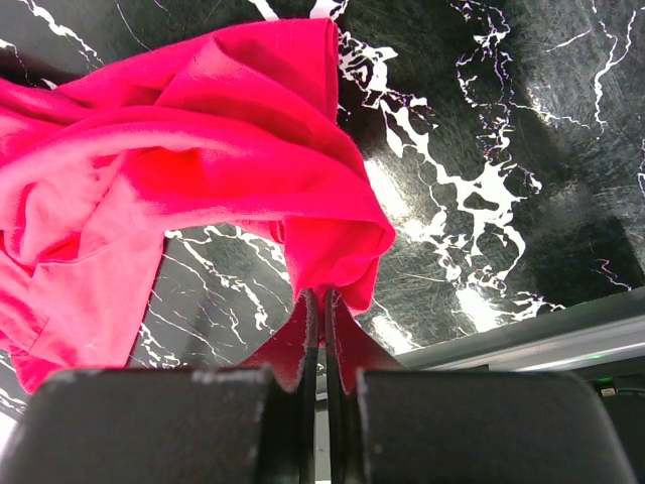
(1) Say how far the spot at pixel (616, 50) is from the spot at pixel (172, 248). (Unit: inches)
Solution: 11.0 inches
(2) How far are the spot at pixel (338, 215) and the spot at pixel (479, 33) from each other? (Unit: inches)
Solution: 3.7 inches
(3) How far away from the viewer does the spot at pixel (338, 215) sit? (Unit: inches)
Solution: 6.1 inches
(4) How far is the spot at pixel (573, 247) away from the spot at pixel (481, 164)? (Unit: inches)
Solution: 2.7 inches
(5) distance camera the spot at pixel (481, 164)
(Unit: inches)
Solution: 7.6 inches
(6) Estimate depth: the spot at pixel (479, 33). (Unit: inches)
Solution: 6.3 inches
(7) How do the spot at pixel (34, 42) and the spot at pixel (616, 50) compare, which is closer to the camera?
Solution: the spot at pixel (616, 50)
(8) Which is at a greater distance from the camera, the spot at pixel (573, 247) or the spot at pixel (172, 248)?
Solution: the spot at pixel (172, 248)
